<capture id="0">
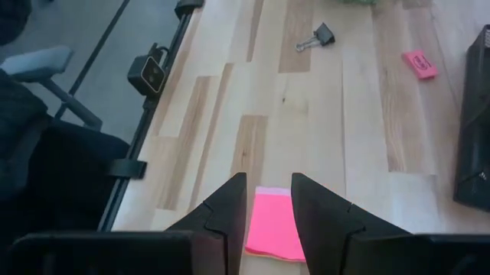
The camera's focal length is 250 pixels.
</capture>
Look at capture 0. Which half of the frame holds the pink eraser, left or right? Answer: right
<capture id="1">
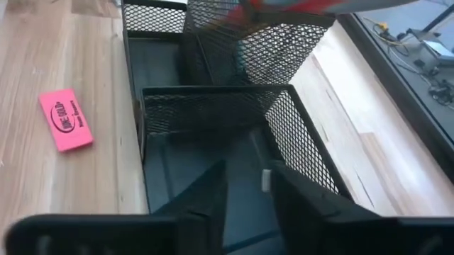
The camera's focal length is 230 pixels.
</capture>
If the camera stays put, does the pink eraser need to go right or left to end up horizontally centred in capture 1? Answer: right
